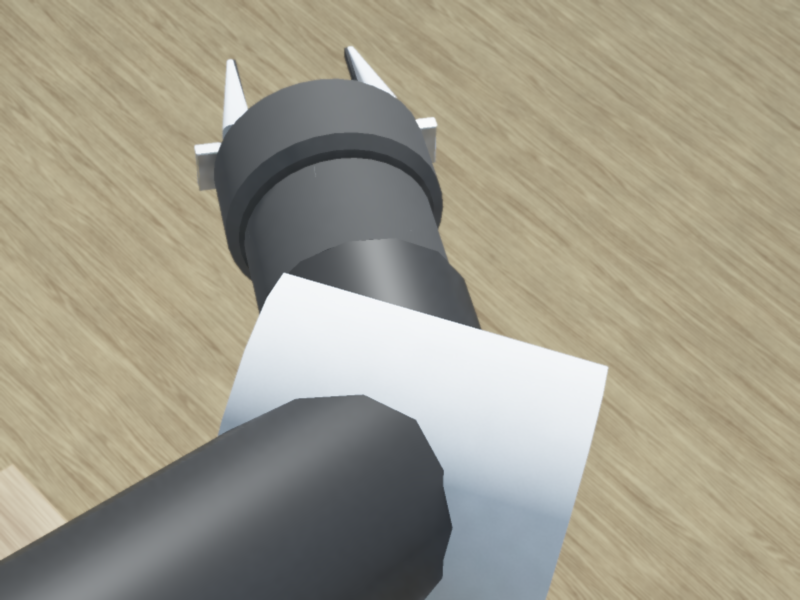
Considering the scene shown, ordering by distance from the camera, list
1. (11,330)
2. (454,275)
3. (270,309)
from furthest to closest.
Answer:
(11,330)
(454,275)
(270,309)

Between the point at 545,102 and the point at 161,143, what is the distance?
0.53m

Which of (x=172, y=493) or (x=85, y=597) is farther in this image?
(x=172, y=493)

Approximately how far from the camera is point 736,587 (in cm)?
203.2

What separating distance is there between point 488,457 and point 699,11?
2217 mm

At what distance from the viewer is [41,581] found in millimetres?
447

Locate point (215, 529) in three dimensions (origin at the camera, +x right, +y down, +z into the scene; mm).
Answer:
(-48, 60, 484)

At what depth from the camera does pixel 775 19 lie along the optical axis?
269.9 cm

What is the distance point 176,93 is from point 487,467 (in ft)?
6.32

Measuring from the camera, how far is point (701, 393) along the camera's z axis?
2.21m

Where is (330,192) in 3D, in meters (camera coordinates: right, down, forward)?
(-0.025, -0.038, 0.655)

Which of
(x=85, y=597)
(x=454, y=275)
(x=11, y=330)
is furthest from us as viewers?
(x=11, y=330)

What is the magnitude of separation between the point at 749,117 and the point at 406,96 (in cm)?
47.8

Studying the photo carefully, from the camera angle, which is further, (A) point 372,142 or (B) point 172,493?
(A) point 372,142

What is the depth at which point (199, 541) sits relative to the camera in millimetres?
478

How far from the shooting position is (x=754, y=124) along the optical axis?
8.335 feet

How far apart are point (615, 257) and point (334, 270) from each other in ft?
5.71

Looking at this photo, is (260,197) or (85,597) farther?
(260,197)

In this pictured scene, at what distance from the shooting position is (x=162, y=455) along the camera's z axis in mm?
2047

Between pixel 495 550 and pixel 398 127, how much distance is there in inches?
7.57

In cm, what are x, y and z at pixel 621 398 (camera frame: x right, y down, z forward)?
(26.2, 11.6, 218.8)

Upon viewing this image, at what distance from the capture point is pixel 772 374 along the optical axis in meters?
2.24

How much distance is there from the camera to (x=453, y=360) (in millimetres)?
575
